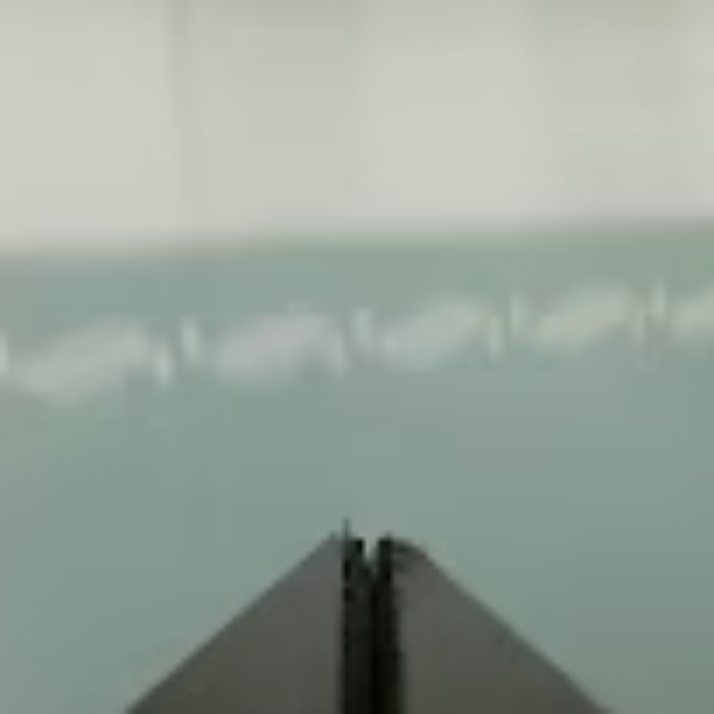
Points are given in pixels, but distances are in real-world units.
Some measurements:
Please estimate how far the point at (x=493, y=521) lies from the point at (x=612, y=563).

~29 millimeters

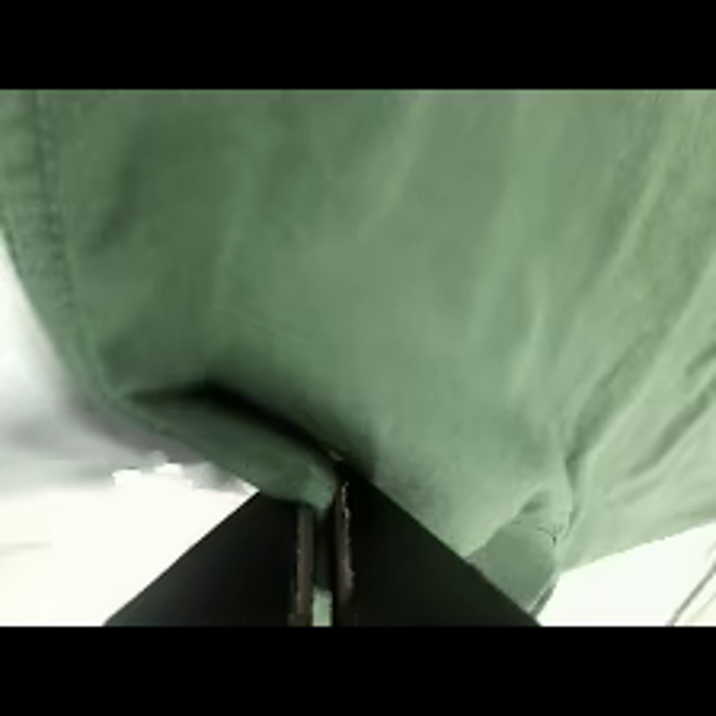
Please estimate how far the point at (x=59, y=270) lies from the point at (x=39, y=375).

~17 millimeters

